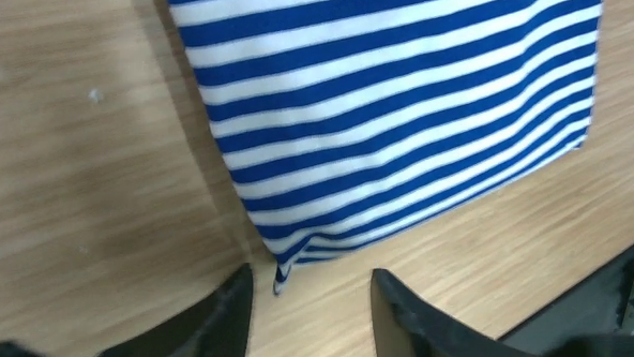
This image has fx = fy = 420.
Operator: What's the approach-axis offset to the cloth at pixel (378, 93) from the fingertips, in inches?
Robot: 1.1 in
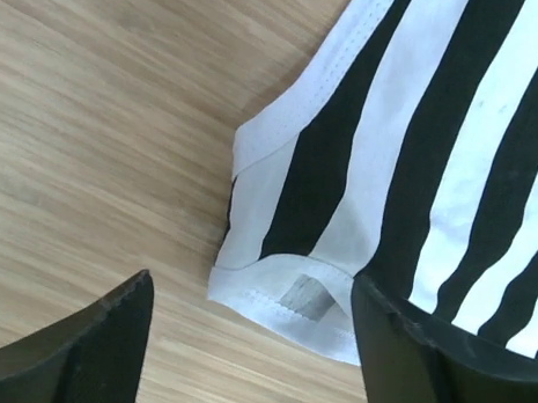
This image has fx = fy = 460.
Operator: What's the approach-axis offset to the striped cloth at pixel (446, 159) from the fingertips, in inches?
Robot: 1.7 in
